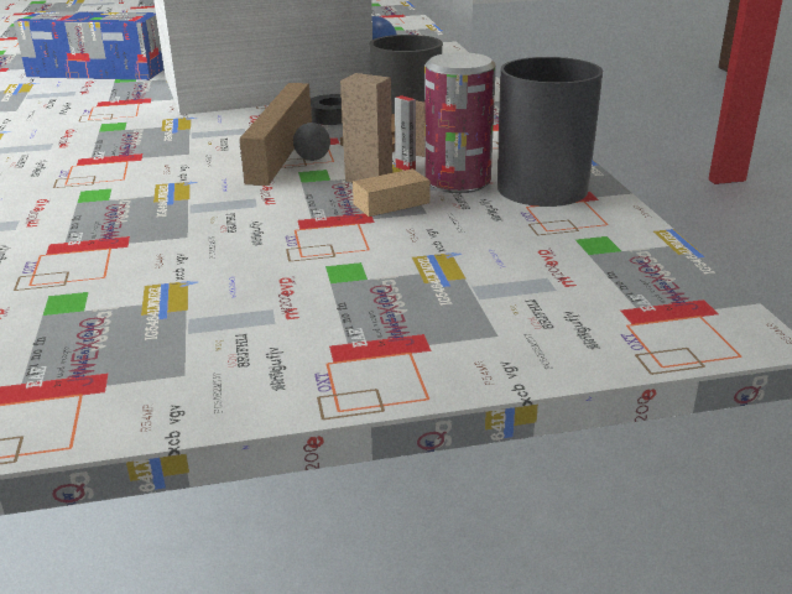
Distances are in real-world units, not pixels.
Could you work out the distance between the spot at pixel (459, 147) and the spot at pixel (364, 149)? Roughly 95 mm.
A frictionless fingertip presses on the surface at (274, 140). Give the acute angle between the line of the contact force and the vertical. Roughly 89°.
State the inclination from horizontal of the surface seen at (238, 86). Roughly 90°.
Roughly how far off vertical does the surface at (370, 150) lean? Roughly 0°.
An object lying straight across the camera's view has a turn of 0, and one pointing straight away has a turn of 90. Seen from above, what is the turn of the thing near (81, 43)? Roughly 8°.
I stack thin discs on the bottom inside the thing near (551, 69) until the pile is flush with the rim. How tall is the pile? Roughly 109 mm.
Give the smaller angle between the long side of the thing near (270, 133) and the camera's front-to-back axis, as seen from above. Roughly 8°.
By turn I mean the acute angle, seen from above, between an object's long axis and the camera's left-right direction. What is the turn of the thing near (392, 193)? Roughly 27°.
